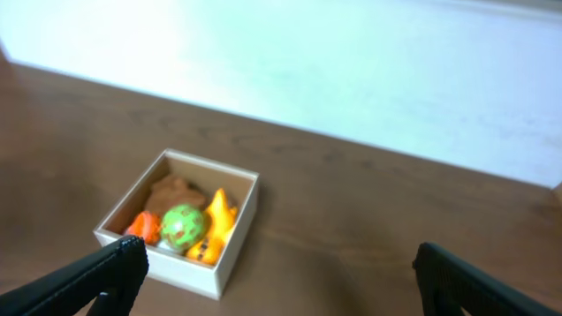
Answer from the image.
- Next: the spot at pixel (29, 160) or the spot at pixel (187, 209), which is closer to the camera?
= spot at pixel (187, 209)
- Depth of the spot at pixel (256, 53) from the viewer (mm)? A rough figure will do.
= 668
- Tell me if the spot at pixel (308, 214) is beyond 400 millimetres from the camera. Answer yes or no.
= yes
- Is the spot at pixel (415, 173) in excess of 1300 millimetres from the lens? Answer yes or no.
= no
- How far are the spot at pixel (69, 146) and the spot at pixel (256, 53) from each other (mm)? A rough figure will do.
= 486
